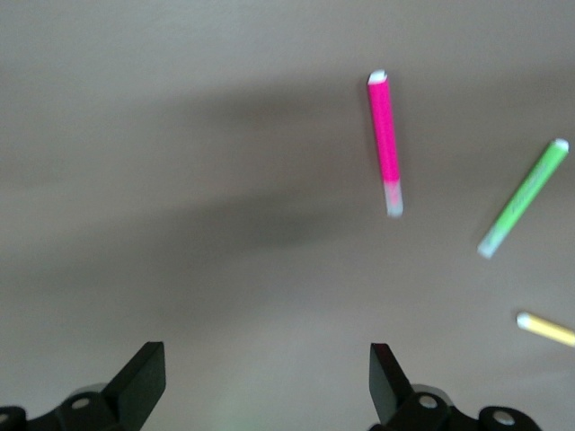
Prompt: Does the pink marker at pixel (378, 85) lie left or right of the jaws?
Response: right

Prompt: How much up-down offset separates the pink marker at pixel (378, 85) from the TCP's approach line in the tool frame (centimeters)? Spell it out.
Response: up: sixteen centimetres

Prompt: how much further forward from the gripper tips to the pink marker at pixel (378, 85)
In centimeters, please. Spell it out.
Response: thirteen centimetres

